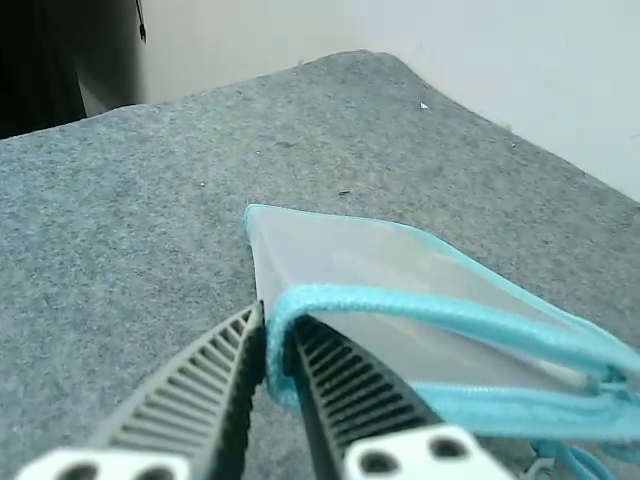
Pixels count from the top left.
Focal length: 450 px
What's the z-distance of the spot at (415, 128) from the camera, in m? Just the number.
0.391
What's the depth of the spot at (572, 154) in this frame, in m? Just the number.
0.395
Is the spot at (127, 350) further back in the scene than the spot at (238, 88)?
No
Which of these is closer to the viewer: the spot at (83, 254) or the spot at (140, 356)?
spot at (140, 356)
